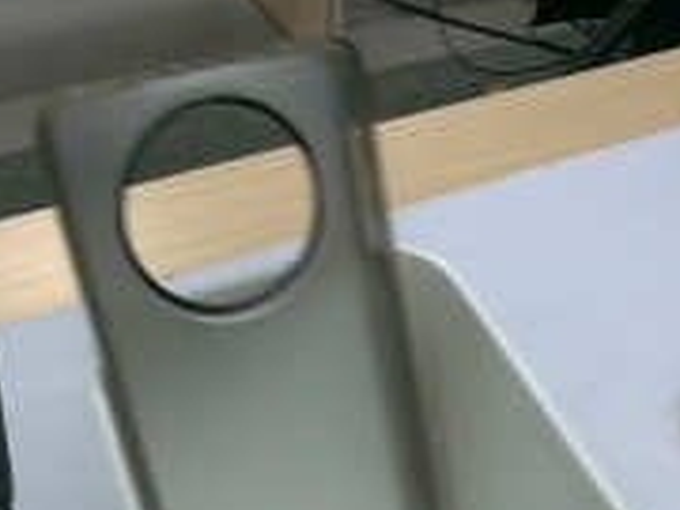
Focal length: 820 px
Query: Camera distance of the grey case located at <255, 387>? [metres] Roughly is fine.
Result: Around 0.21 m.
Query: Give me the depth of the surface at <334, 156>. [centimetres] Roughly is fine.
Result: Around 21 cm.
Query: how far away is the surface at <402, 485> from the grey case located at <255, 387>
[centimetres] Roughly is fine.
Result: Around 6 cm.
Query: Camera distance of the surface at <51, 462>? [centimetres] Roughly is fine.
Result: Around 28 cm.
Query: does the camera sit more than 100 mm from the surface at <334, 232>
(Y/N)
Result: Y.
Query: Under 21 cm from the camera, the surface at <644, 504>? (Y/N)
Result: N.
